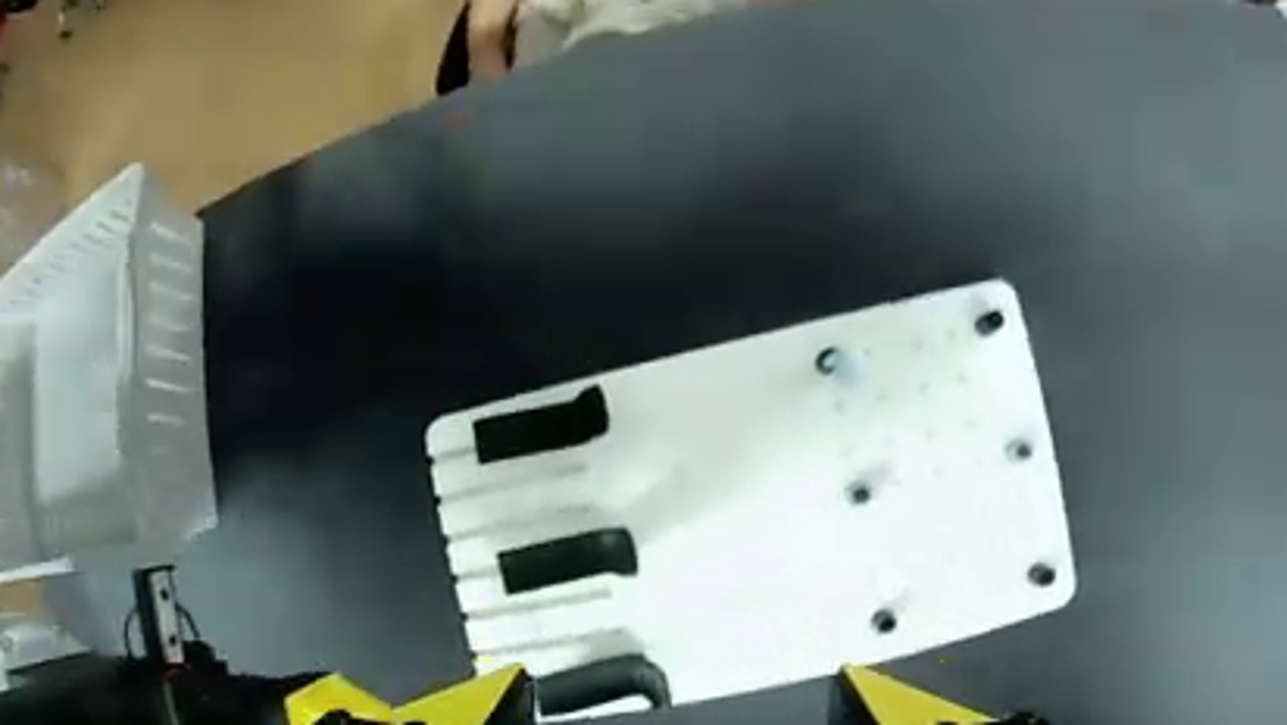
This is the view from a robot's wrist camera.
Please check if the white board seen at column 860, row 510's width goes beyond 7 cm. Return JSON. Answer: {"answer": true}
